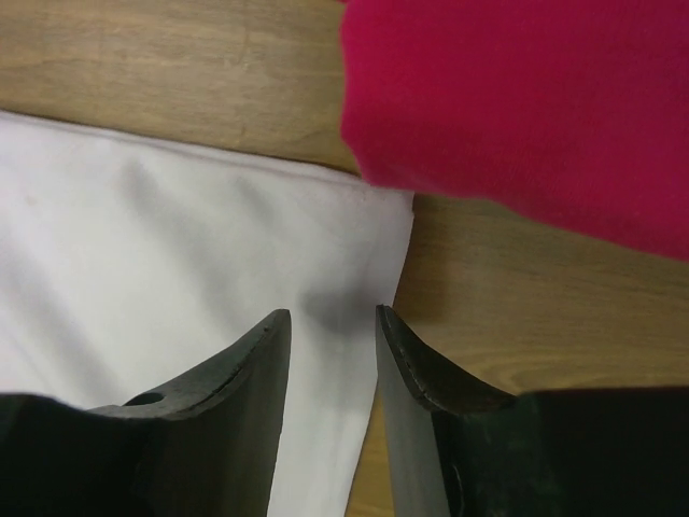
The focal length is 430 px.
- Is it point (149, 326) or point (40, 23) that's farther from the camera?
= point (149, 326)
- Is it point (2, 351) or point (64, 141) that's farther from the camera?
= point (2, 351)
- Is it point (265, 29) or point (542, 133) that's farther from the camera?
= point (265, 29)
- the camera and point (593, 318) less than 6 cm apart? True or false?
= False
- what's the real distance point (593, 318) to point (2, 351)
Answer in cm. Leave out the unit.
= 24.8
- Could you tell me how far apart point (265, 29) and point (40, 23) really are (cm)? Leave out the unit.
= 7.4
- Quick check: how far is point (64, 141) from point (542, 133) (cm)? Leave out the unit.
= 15.6
